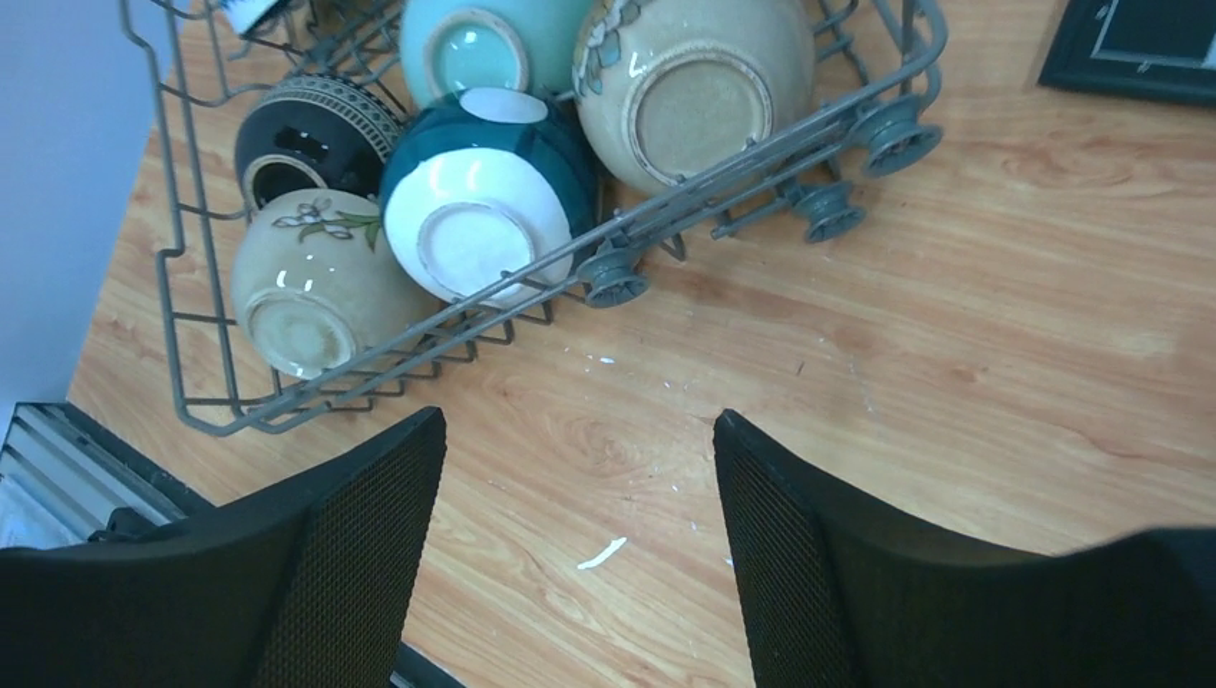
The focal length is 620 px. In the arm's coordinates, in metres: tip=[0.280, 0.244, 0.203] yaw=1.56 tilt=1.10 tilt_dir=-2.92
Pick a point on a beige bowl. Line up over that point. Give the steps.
Beige bowl: at (694, 68)
Spot straight below the gripper: (744, 438)
Offset right in the image: about 0.011 m, after correcting for the viewing angle (in raw pixels, the point is left of the landing spot)
Offset up in the image: about 0.138 m
Image right, in the arm's axes = (cos(yaw), sin(yaw)) = (cos(1.56), sin(1.56)) = (0.011, 1.000)
Image up, in the arm's axes = (-sin(yaw), cos(yaw)) = (-1.000, 0.011)
Move = offset right * image right + offset up * image up = 0.011 * (0.011, 1.000) + 0.138 * (-1.000, 0.011) = (-0.138, 0.013) m
New position = tip + move = (0.280, 0.244) + (-0.138, 0.013) = (0.142, 0.257) m
Distance to move = sqrt((-0.138)^2 + 0.013^2) = 0.139 m
Already lined up (within 0.02 m)? 0.139 >= 0.02, so no
